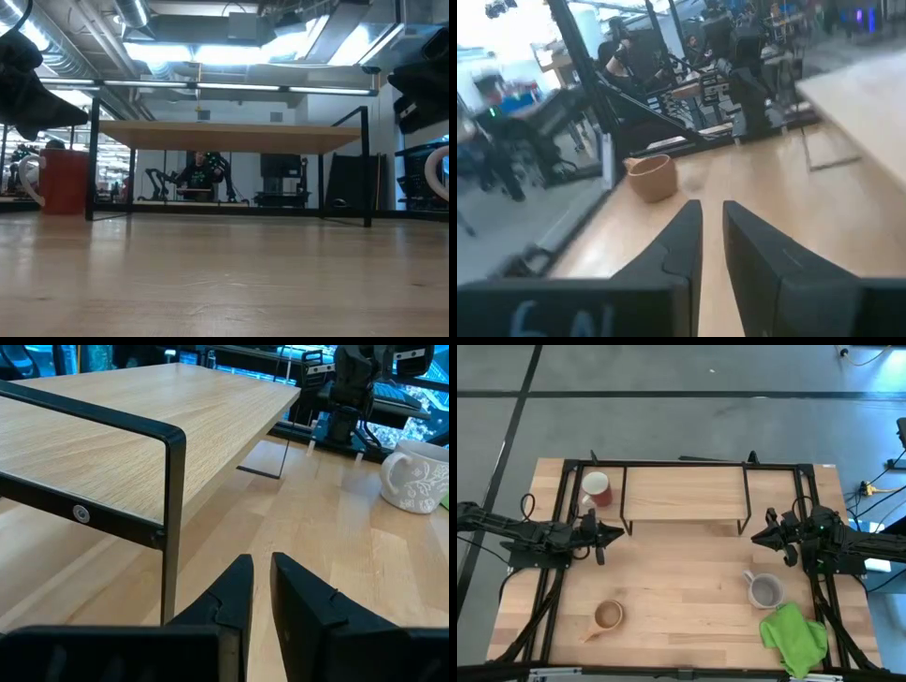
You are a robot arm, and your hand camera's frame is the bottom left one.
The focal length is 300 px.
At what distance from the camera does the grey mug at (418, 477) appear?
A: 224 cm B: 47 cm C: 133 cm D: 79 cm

B

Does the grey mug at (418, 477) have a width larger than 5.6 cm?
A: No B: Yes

B

